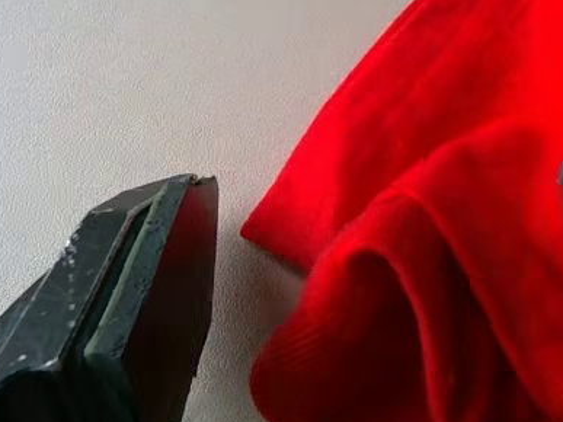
**Note to self: check how much farther the surface at x=186, y=15 is from the camera than the surface at x=432, y=98. (Unit: cm) Round it. Say it as you would aloud.**
Two centimetres

**From this vantage point, how far off is the surface at x=61, y=143 in cm? Round it. Say it as you would aloud.**
Twelve centimetres

**Now find how far the surface at x=207, y=48 is from the surface at x=61, y=143. (Unit: cm) Round it. Say it as you would aloud.**
Four centimetres

**What is the depth value of the surface at x=207, y=48 in cm? Round it. Say it as you would aloud.**
Fourteen centimetres

**What's farther from the viewpoint: the surface at x=485, y=413 or the surface at x=435, y=54?**
The surface at x=435, y=54

